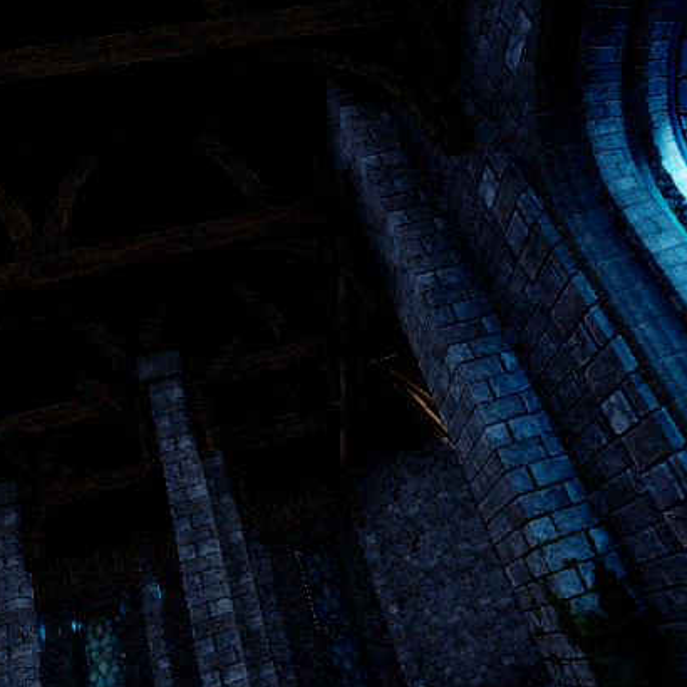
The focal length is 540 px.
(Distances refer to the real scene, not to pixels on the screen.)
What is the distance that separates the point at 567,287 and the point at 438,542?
1271 centimetres

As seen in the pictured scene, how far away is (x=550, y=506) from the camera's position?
3748 mm

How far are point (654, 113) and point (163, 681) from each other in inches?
592

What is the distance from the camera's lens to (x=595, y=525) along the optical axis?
3673 millimetres

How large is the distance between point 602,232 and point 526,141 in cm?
108

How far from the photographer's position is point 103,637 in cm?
1368

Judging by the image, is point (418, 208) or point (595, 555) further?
point (418, 208)

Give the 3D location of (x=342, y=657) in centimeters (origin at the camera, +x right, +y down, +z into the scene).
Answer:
(-1, 841, 1333)

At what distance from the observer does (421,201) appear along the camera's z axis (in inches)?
211

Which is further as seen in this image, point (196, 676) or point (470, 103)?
point (196, 676)

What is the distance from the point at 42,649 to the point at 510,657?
12.1 meters

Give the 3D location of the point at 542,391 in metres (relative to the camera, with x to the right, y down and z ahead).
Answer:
(1.57, 0.40, 4.13)

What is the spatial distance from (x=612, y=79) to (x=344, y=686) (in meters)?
14.5

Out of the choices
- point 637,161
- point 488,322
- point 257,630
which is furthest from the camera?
point 257,630

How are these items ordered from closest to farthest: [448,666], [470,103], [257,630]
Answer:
1. [470,103]
2. [257,630]
3. [448,666]

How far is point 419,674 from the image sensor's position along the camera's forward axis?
1267cm

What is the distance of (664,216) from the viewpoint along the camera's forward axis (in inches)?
109

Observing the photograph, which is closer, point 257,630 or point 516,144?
point 516,144

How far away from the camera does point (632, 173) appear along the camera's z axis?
9.56ft

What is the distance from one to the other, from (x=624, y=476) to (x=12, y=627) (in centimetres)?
1055

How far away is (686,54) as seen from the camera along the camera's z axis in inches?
111

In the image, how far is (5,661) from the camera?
29.2 ft

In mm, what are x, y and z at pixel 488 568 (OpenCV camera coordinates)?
(4074, 6342, 14110)
